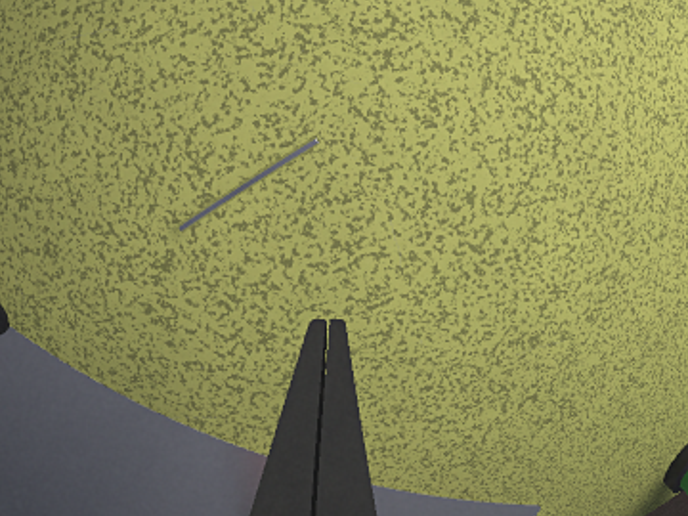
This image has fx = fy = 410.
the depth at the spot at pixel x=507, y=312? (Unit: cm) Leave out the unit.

21.7

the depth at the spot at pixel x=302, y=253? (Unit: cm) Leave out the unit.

19.4

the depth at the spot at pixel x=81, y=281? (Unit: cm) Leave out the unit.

18.9

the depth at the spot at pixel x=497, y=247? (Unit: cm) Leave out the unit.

20.3

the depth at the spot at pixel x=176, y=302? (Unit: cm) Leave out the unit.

19.7

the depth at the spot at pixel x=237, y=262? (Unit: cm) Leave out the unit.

19.3

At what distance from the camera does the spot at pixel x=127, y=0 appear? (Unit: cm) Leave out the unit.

14.6

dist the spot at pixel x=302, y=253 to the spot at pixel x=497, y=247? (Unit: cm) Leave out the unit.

9.8

